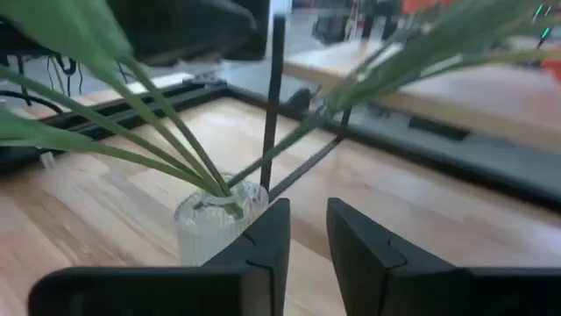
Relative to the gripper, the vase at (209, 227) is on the left.
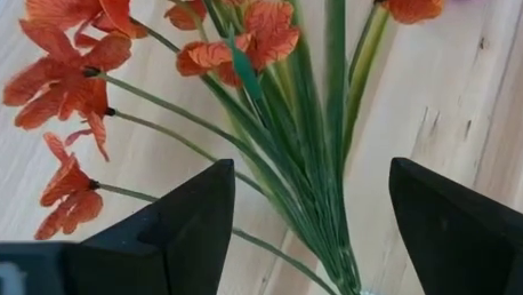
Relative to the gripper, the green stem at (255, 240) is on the left.
